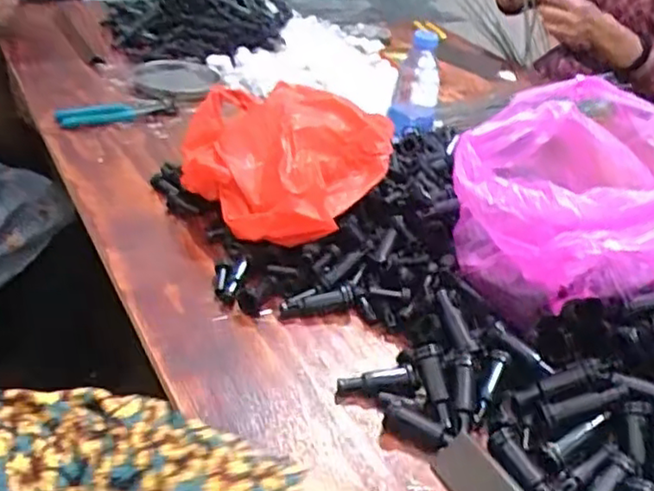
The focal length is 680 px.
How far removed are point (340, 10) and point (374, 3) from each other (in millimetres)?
136

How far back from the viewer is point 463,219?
657 mm

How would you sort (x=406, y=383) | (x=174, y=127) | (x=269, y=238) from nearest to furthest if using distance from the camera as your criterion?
(x=406, y=383) < (x=269, y=238) < (x=174, y=127)

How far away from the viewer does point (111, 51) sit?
110.9 cm

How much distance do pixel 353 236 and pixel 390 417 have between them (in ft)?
0.676

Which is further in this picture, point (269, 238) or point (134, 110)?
point (134, 110)

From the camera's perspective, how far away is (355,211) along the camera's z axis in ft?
2.266

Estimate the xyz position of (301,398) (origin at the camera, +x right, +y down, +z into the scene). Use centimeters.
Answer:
(-2.0, 12.3, 55.0)

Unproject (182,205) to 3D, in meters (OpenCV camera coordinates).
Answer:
(-0.161, -0.045, 0.758)

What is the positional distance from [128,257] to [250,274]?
0.136 m

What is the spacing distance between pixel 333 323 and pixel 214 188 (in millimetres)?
193

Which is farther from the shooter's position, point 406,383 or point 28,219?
point 28,219

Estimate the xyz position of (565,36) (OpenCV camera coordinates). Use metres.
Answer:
(0.456, -0.399, 1.299)

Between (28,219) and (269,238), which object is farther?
(28,219)

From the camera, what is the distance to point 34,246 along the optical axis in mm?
1143

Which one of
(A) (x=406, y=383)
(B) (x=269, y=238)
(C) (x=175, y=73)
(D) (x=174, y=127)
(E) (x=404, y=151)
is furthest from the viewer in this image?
(C) (x=175, y=73)

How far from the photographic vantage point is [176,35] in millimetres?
1180

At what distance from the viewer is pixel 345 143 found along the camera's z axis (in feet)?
2.445

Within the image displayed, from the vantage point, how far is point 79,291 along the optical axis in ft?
3.962

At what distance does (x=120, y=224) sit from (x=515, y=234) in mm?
424

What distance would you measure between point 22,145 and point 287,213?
95.3 centimetres

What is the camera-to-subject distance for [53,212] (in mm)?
1107

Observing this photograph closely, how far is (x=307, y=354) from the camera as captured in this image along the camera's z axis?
0.591 m
